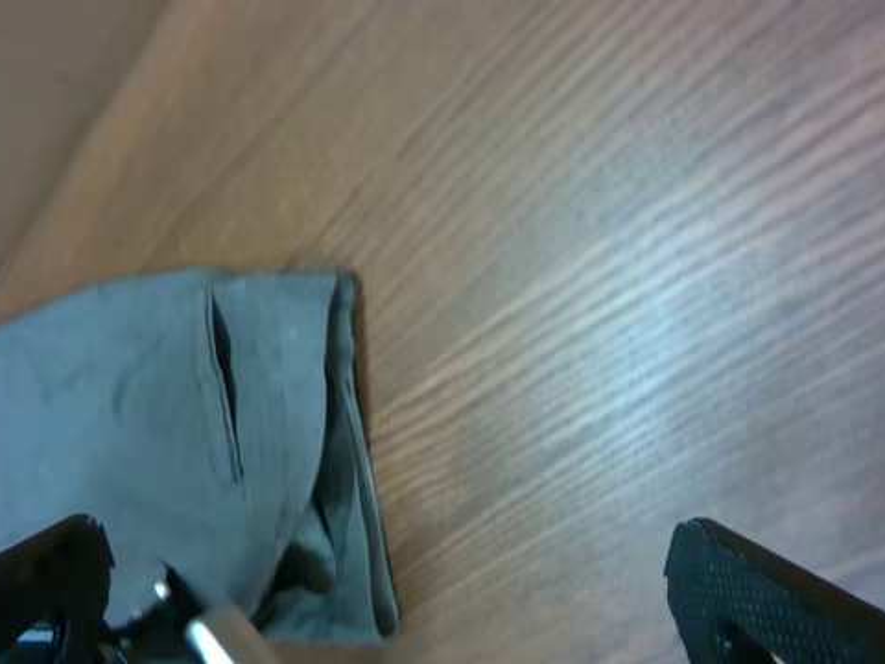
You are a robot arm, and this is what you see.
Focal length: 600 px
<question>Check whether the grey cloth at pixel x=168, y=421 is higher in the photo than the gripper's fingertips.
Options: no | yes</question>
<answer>yes</answer>
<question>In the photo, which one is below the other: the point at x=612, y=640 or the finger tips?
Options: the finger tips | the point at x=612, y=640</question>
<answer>the point at x=612, y=640</answer>
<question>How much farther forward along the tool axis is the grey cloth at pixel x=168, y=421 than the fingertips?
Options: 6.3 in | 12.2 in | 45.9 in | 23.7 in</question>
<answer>12.2 in</answer>
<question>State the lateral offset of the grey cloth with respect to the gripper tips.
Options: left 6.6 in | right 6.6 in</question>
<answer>left 6.6 in</answer>
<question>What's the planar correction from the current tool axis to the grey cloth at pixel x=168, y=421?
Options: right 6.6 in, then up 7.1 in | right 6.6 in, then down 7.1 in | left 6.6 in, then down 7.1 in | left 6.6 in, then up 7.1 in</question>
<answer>left 6.6 in, then down 7.1 in</answer>
